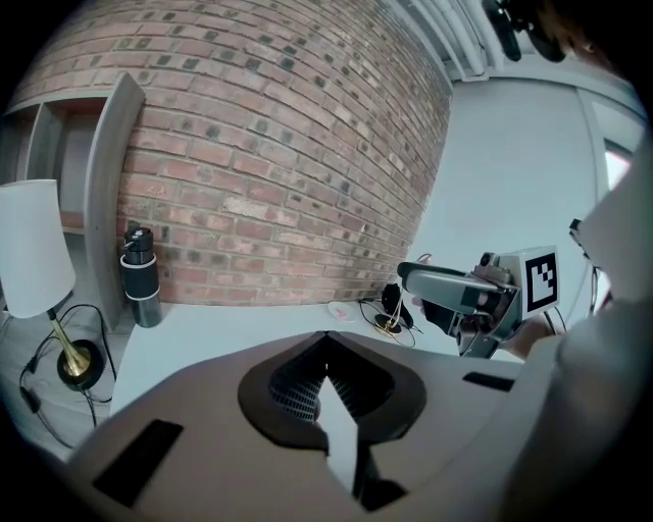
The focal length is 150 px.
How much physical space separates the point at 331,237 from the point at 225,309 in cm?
47.2

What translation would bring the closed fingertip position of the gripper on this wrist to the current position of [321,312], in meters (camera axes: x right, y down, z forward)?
(-0.022, 0.188, 0.557)

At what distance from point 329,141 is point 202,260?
1.813ft

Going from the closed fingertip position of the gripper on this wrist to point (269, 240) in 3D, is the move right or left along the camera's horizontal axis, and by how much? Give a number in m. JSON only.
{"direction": "left", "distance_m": 0.187}

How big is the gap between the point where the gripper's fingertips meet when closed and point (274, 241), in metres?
0.43

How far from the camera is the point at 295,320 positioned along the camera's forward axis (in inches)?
21.90

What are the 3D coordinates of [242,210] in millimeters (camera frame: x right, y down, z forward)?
(-237, -139, 402)

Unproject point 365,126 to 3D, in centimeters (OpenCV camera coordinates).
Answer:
(15.8, -51.3, 48.0)

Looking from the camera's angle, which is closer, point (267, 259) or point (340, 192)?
point (267, 259)

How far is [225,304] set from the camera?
1.571 feet

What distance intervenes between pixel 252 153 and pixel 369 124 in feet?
1.53

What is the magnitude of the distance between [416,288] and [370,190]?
1.931 ft

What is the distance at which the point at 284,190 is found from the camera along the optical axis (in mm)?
442

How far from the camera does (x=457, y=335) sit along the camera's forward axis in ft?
0.53

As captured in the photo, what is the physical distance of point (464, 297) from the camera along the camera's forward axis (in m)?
0.11

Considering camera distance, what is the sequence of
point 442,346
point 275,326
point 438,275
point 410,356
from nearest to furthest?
point 410,356 < point 438,275 < point 275,326 < point 442,346

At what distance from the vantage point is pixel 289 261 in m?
0.55

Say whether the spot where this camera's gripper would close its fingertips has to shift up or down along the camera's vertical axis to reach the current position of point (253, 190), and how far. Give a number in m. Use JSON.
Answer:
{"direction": "up", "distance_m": 0.250}

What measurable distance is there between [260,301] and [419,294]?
21.62 inches

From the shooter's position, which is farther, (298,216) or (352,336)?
(298,216)

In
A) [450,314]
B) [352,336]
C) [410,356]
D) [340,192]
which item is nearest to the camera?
[410,356]

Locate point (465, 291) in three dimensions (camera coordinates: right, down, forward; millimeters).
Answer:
(131, 30, 113)

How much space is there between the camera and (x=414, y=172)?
2.394ft

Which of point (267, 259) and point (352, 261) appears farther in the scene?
point (352, 261)

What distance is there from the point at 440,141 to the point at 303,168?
41.40 inches

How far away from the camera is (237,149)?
32.7cm

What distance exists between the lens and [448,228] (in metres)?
0.82
